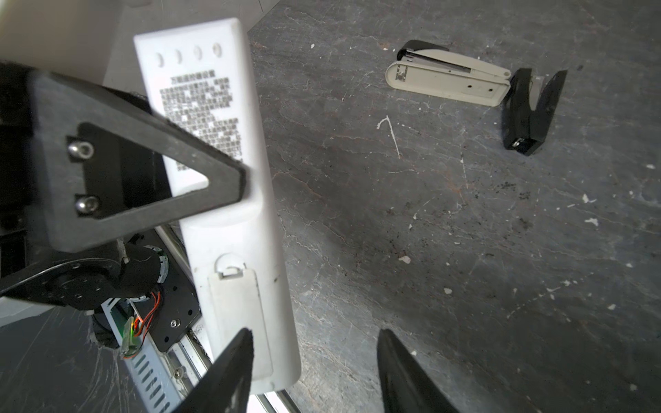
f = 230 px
**Question:** Counting items across the picture from one side, which side, left or right, should you count from for the remote control at (247, 250) to be counted before the stapler at (446, 81)?
**Answer:** left

**Question:** In standard image pixel coordinates, would the check x(the stapler at (446, 81)) > x(the remote control at (247, 250)) pass?
**Answer:** yes

